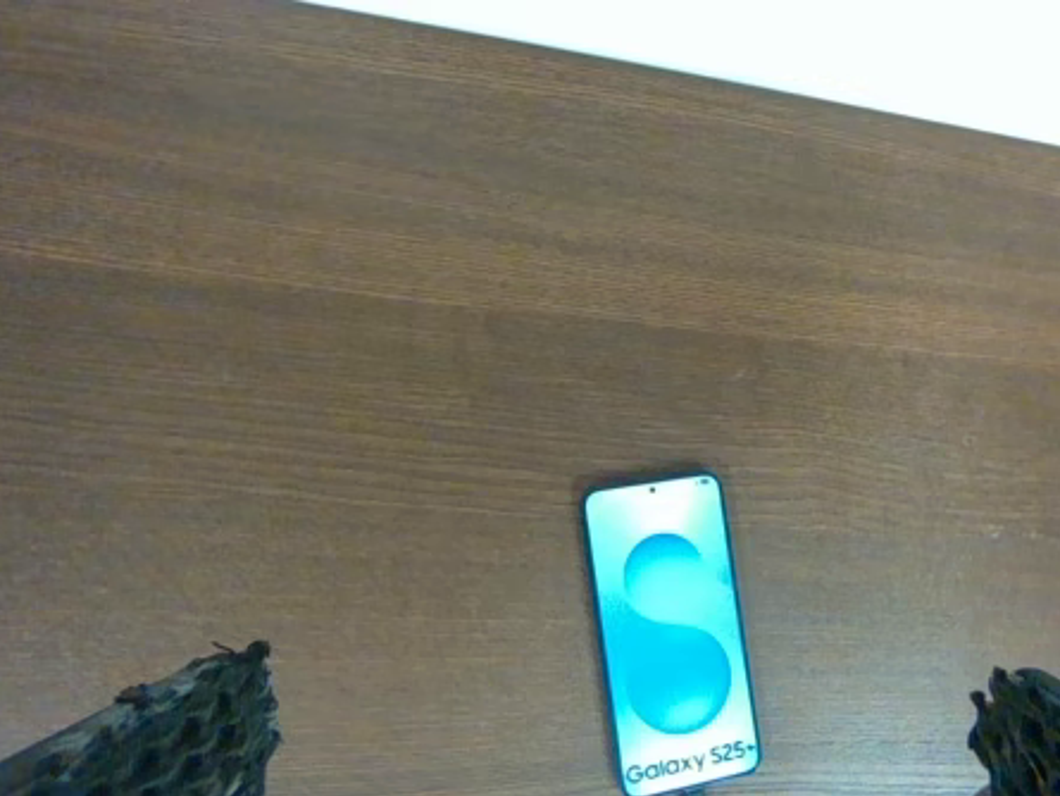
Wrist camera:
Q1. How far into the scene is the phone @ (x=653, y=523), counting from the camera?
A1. 39.7 centimetres

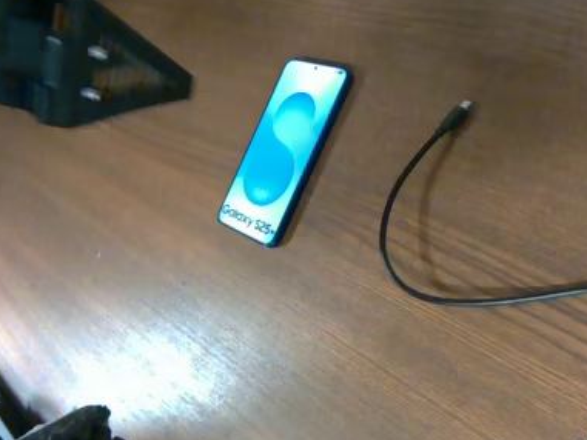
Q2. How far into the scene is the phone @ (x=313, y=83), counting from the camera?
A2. 42.4 centimetres

